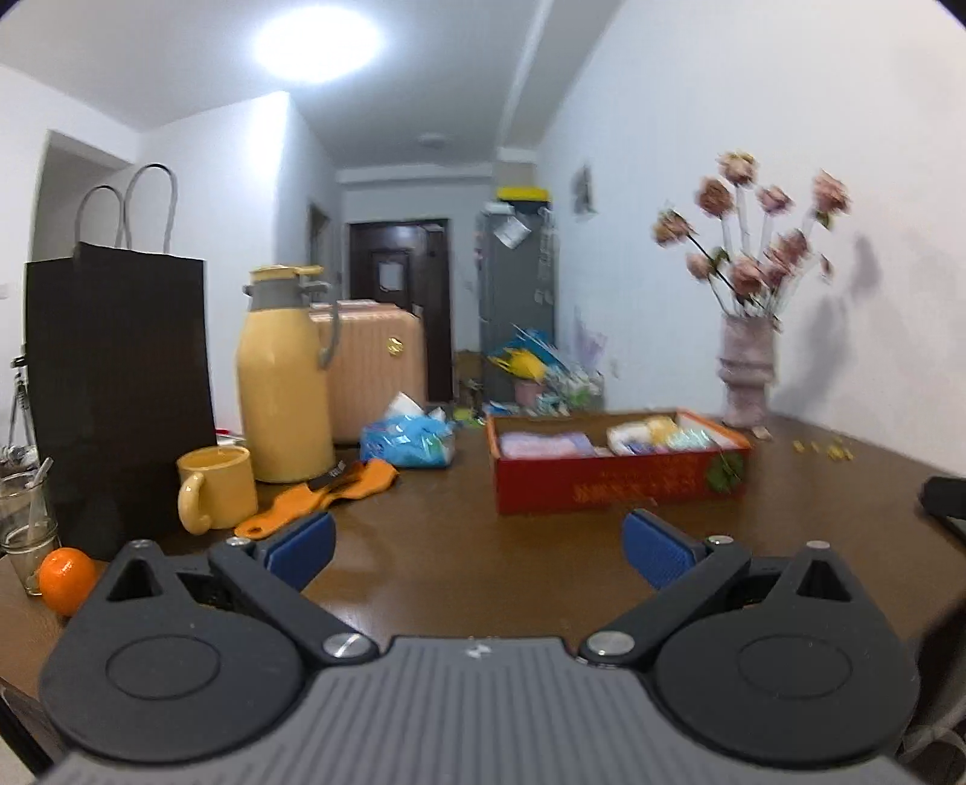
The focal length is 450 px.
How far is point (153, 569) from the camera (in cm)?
7.0
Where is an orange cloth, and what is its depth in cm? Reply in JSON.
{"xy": [325, 496], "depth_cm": 53.9}
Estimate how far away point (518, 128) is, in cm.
321.9
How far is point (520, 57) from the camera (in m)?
2.297
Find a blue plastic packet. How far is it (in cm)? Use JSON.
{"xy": [407, 438], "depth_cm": 66.9}
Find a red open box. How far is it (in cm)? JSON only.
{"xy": [616, 480], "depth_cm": 49.4}
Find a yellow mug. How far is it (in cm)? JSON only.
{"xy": [214, 488], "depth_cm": 43.3}
